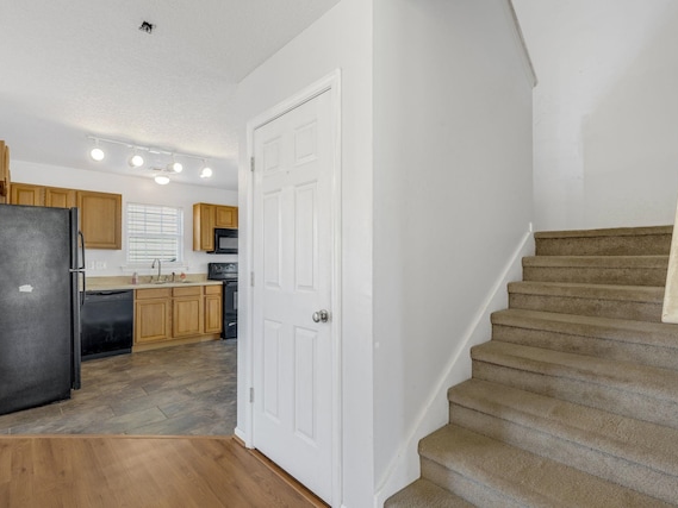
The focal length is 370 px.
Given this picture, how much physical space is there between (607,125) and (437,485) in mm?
3523

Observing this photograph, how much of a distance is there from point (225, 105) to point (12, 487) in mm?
2858

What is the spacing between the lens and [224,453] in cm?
231

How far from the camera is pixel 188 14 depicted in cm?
192

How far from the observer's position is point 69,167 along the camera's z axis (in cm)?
480

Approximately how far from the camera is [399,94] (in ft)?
5.71

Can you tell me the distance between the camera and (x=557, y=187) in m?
3.77

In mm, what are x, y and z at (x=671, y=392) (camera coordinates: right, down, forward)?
(1344, 559, 1509)

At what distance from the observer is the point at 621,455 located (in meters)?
1.40

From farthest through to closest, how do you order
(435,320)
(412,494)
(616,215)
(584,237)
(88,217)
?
(88,217)
(616,215)
(584,237)
(435,320)
(412,494)

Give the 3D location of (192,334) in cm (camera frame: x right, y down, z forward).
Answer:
(-215, 119, 531)

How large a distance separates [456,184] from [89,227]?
15.8ft

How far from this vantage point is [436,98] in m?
1.98

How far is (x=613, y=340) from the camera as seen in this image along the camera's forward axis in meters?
1.86

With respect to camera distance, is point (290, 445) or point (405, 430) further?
point (290, 445)

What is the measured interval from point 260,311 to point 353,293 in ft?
2.85

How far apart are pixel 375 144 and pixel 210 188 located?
204 inches

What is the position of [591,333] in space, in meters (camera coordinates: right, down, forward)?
(1.30, 0.41, 1.92)

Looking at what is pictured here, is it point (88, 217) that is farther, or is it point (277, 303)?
point (88, 217)

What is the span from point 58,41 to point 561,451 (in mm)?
3339

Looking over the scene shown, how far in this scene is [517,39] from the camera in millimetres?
2788

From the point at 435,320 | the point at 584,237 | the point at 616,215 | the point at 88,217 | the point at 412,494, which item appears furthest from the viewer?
the point at 88,217

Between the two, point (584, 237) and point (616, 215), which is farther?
point (616, 215)
